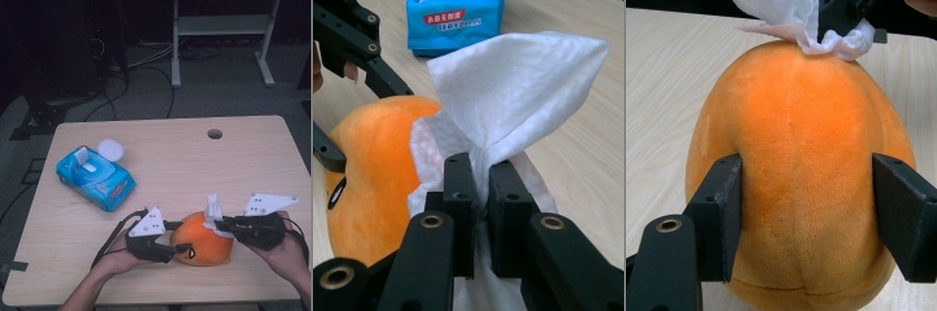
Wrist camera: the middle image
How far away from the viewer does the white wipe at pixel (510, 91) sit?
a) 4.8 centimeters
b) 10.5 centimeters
b) 10.5 centimeters
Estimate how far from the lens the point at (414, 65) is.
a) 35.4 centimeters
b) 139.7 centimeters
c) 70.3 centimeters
a) 35.4 centimeters
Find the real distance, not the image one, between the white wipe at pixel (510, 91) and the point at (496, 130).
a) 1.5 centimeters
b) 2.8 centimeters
a) 1.5 centimeters
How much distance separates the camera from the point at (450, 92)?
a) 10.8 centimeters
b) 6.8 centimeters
a) 10.8 centimeters
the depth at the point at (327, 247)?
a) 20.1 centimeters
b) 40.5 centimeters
a) 20.1 centimeters
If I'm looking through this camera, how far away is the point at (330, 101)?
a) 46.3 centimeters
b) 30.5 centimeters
b) 30.5 centimeters
